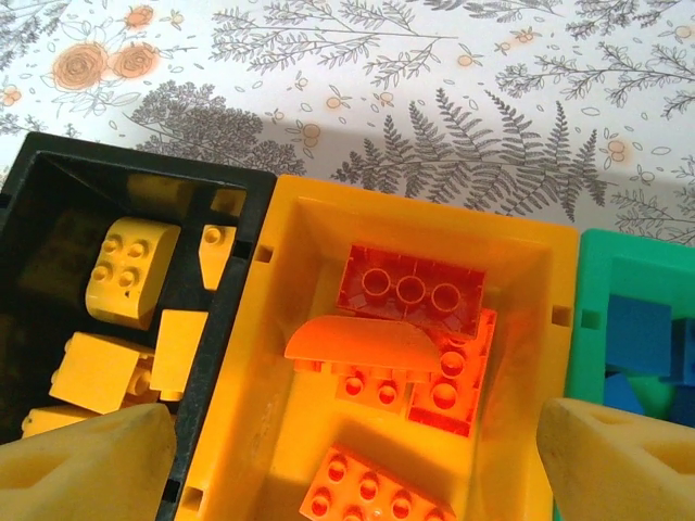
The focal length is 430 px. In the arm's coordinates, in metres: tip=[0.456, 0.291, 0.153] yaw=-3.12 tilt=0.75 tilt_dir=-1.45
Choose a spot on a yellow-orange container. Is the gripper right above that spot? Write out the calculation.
Yellow-orange container: pixel (274, 420)
Where the gripper would land: (376, 407)
Error right in the image ≈ -0.049 m
Error up in the image ≈ -0.006 m
Image right, in the arm's axes = (cos(yaw), sin(yaw)) = (cos(-3.12), sin(-3.12)) = (-1.000, -0.022)
Image up, in the arm's axes = (-sin(yaw), cos(yaw)) = (0.022, -1.000)
Move = error right × image right + error up × image up = -0.049 × (-1.000, -0.022) + (-0.006) × (0.022, -1.000) = (0.049, 0.007) m
New position = tip + move = (0.456, 0.291) + (0.049, 0.007) = (0.505, 0.298) m
Distance to move = √(0.049² + 0.007²) = 0.049 m
Lined up (within 0.02 m)? 0.049 ≥ 0.02, so no
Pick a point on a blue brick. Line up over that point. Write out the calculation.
Blue brick: pixel (637, 328)
Where the gripper would land: (376, 407)
Error right in the image ≈ 0.118 m
Error up in the image ≈ 0.030 m
Image right, in the arm's axes = (cos(yaw), sin(yaw)) = (cos(-3.12), sin(-3.12)) = (-1.000, -0.022)
Image up, in the arm's axes = (-sin(yaw), cos(yaw)) = (0.022, -1.000)
Move = error right × image right + error up × image up = 0.118 × (-1.000, -0.022) + 0.030 × (0.022, -1.000) = (-0.117, -0.033) m
New position = tip + move = (0.456, 0.291) + (-0.117, -0.033) = (0.339, 0.258) m
Distance to move = √((-0.117)² + (-0.033)²) = 0.122 m
Lined up already (within 0.02 m)? 0.122 ≥ 0.02, so no
